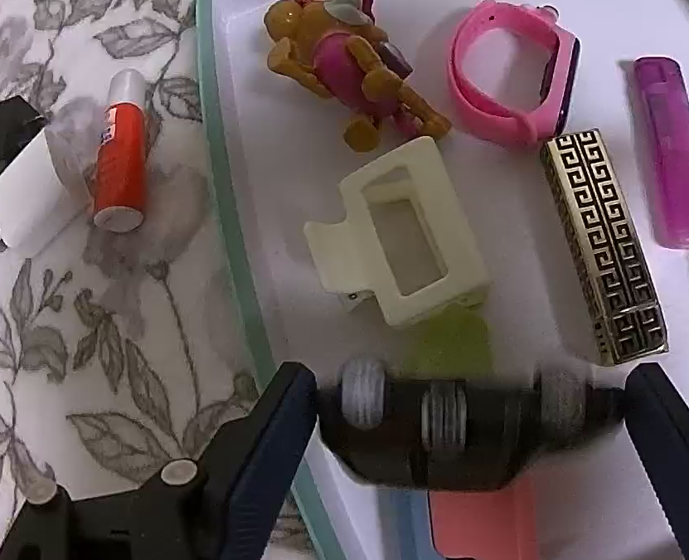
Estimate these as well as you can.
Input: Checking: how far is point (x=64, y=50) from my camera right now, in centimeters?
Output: 24.7 cm
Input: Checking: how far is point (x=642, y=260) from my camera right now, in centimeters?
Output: 14.2 cm
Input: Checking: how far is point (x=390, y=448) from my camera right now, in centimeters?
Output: 10.7 cm
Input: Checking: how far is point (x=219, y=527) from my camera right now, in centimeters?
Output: 7.1 cm
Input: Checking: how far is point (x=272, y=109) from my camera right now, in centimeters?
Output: 20.1 cm
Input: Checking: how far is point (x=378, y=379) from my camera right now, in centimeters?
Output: 10.8 cm
